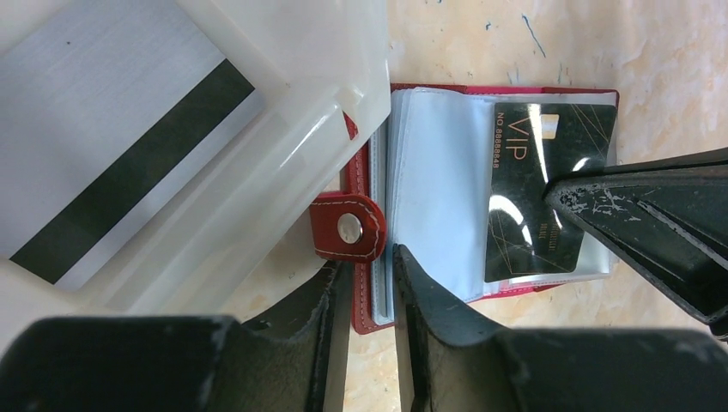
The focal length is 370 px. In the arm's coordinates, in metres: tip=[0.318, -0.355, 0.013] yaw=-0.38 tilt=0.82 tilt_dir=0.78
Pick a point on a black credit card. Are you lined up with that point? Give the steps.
Black credit card: at (552, 136)
Spot straight below the gripper: (363, 249)
Gap right in the picture ≈ 0.093 m
Gap up in the picture ≈ 0.049 m
Picture right, in the arm's axes = (cos(yaw), sin(yaw)) = (cos(-0.38), sin(-0.38)) = (0.929, -0.371)
Picture up, in the arm's axes = (-sin(yaw), cos(yaw)) = (0.371, 0.929)
Move = gap right · picture right + gap up · picture up = 0.093 · (0.929, -0.371) + 0.049 · (0.371, 0.929) = (0.105, 0.011) m
New position = tip + move = (0.318, -0.355) + (0.105, 0.011) = (0.423, -0.344) m
Distance to move = √(0.105² + 0.011²) = 0.106 m
Lined up (within 0.02 m)? 0.106 ≥ 0.02, so no
